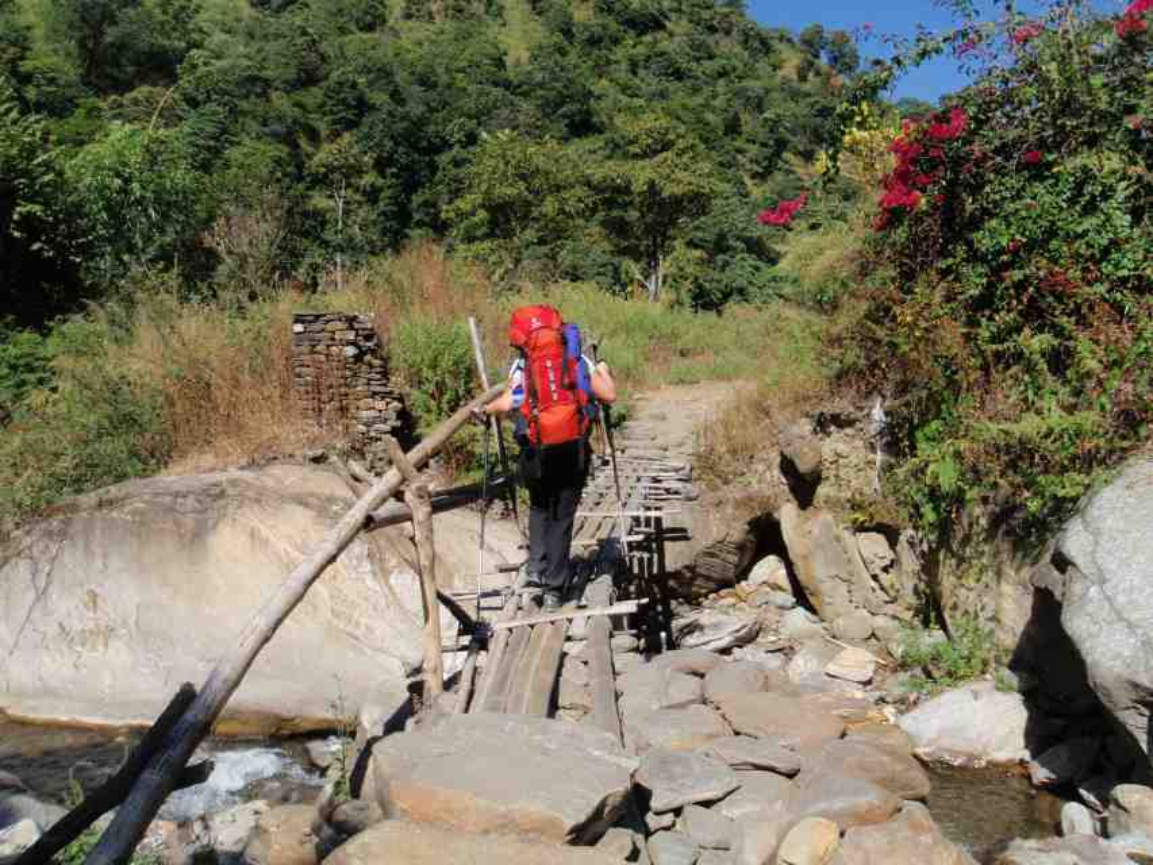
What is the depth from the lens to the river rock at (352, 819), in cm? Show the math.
Edges: (330, 826), (376, 803)
Real size parallel to the image plane ≈ 22.0 cm
Size in pixels = √((376 - 330)² + (826 - 803)²) = 51 px
Focal length ≈ 960 px
Depth = focal length · real size / size in pixels = 960 · 22.0 / 51 = 414.1 cm
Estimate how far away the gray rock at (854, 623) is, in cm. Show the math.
Edges: (830, 626), (873, 626)
Real size parallel to the image plane ≈ 40.3 cm
Size in pixels = 873 - 830 = 43 px
Depth = focal length · real size / size in pixels = 960 · 40.3 / 43 = 899.7 cm
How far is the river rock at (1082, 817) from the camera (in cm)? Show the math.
Edges: (1059, 822), (1099, 822)
Real size parallel to the image plane ≈ 23.0 cm
Size in pixels = 1099 - 1059 = 40 px
Depth = focal length · real size / size in pixels = 960 · 23.0 / 40 = 552.0 cm
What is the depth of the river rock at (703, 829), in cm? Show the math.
Edges: (677, 827), (736, 827)
Real size parallel to the image plane ≈ 28.8 cm
Size in pixels = 736 - 677 = 59 px
Depth = focal length · real size / size in pixels = 960 · 28.8 / 59 = 468.6 cm
